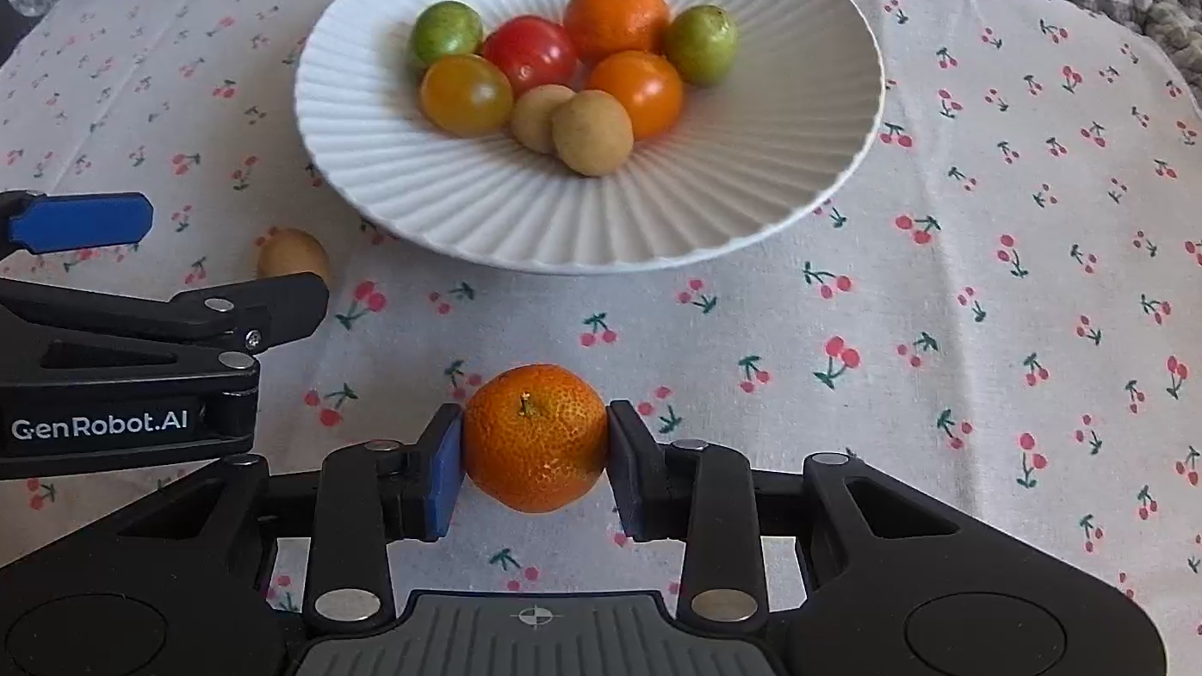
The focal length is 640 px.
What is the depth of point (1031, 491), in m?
0.149
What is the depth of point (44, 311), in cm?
10.5
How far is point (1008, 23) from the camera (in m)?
0.249
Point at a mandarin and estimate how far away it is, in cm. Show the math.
Pixel: (534, 435)
Edge pixels: (535, 364), (535, 512)
Size in the image = 512 - 364 = 148 px
Real size ≈ 3.1 cm
Distance from the camera = focal length · real size / size in the image = 640 · 3.1 / 148 = 13.4 cm
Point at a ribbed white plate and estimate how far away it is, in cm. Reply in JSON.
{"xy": [758, 147], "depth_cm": 20.2}
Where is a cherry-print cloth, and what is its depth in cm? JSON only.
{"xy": [998, 319], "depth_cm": 18.4}
